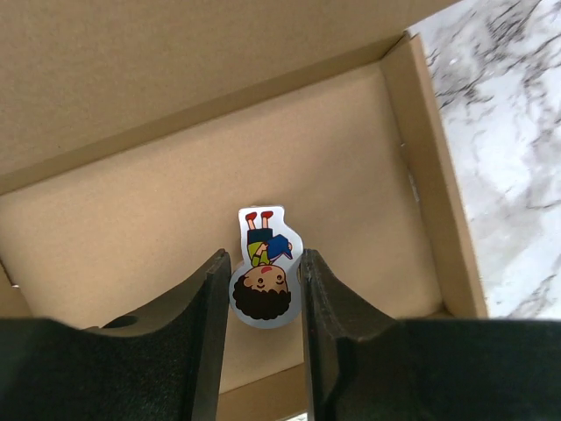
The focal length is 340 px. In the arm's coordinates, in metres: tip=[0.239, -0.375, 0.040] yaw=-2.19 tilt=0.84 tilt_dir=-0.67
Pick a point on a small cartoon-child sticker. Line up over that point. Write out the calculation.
Small cartoon-child sticker: pixel (264, 285)
Going straight down, the gripper lands at: (267, 257)
Gap right in the image ≈ -0.001 m
Gap up in the image ≈ -0.008 m
Image right, in the arm's axes = (cos(yaw), sin(yaw)) = (cos(-2.19), sin(-2.19)) = (-0.580, -0.814)
Image up, in the arm's axes = (-sin(yaw), cos(yaw)) = (0.814, -0.580)
Move = gap right × image right + gap up × image up = -0.001 × (-0.580, -0.814) + (-0.008) × (0.814, -0.580) = (-0.006, 0.005) m
Target = tip + move = (0.239, -0.375) + (-0.006, 0.005) = (0.233, -0.370) m
Distance to move = √((-0.006)² + 0.005²) = 0.008 m
Lined up to begin with (within 0.02 m)? 0.008 < 0.02, so yes
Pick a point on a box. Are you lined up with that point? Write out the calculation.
Box: pixel (294, 104)
Going straight down, the gripper lands at: (267, 257)
Gap right in the image ≈ 0.014 m
Gap up in the image ≈ 0.071 m
Image right, in the arm's axes = (cos(yaw), sin(yaw)) = (cos(-2.19), sin(-2.19)) = (-0.580, -0.814)
Image up, in the arm's axes = (-sin(yaw), cos(yaw)) = (0.814, -0.580)
Move = gap right × image right + gap up × image up = 0.014 × (-0.580, -0.814) + 0.071 × (0.814, -0.580) = (0.050, -0.053) m
Target = tip + move = (0.239, -0.375) + (0.050, -0.053) = (0.289, -0.428) m
Distance to move = √(0.050² + (-0.053)²) = 0.073 m
Lined up (within 0.02 m)? 0.073 ≥ 0.02, so no
